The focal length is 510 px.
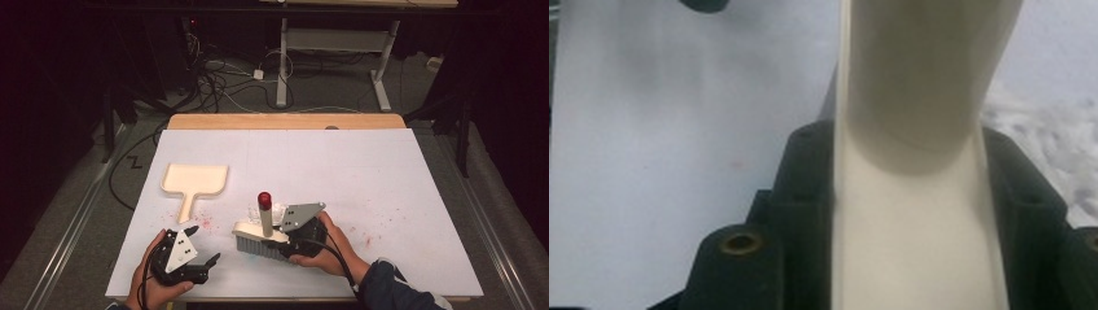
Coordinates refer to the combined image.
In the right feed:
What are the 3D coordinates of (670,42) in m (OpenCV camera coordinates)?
(-0.066, -0.049, 0.222)

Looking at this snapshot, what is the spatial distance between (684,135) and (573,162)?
4.1 centimetres

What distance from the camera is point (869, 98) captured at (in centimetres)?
8.8

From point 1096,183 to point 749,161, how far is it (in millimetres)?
129

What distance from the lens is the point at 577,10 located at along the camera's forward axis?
0.233 m

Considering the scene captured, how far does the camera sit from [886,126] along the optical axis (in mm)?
90

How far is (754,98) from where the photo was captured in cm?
20.5

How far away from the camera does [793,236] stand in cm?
8.0

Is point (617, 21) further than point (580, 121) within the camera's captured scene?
Yes

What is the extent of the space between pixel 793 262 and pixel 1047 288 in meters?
0.040

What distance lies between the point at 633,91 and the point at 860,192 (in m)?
0.149

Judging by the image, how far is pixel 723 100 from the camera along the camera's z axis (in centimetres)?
20.5

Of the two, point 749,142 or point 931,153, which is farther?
point 749,142

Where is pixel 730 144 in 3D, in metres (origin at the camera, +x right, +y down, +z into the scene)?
(-0.035, -0.004, 0.193)

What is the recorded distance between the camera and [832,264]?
3.20 inches

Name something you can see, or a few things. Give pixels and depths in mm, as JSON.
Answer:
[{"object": "handle", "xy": [946, 12], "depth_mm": 69}]

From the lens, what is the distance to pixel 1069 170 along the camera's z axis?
184 mm

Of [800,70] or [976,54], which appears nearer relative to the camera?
[976,54]
